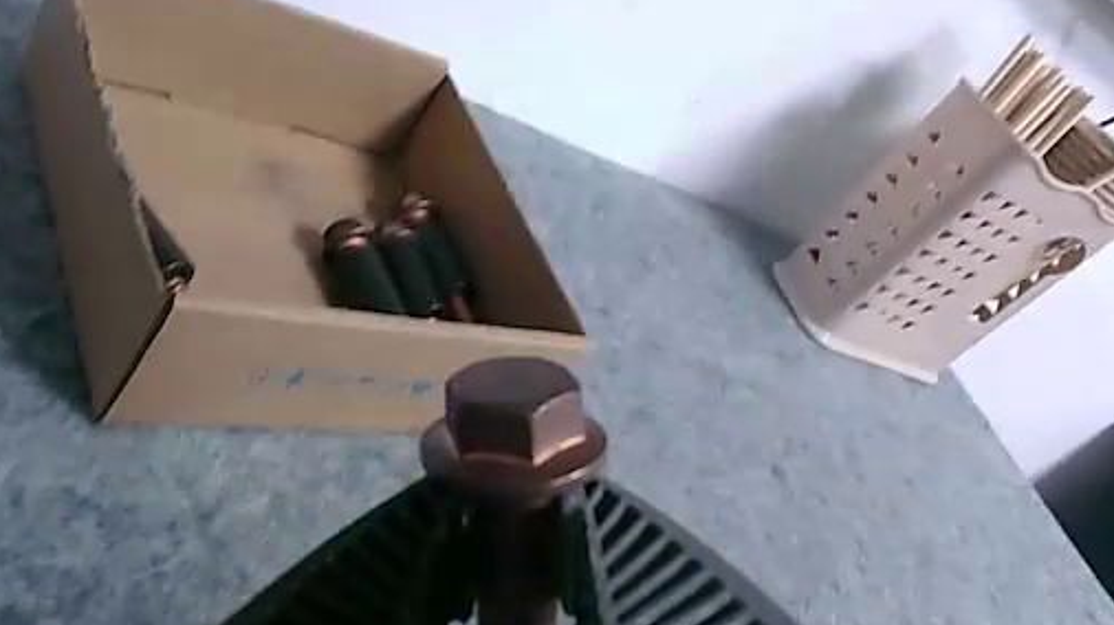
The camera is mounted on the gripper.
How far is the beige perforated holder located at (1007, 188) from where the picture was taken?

544 mm

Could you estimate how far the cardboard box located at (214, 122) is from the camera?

375 mm

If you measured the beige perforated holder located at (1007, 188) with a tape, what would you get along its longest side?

197 mm

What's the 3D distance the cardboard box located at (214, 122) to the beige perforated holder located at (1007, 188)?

412 mm

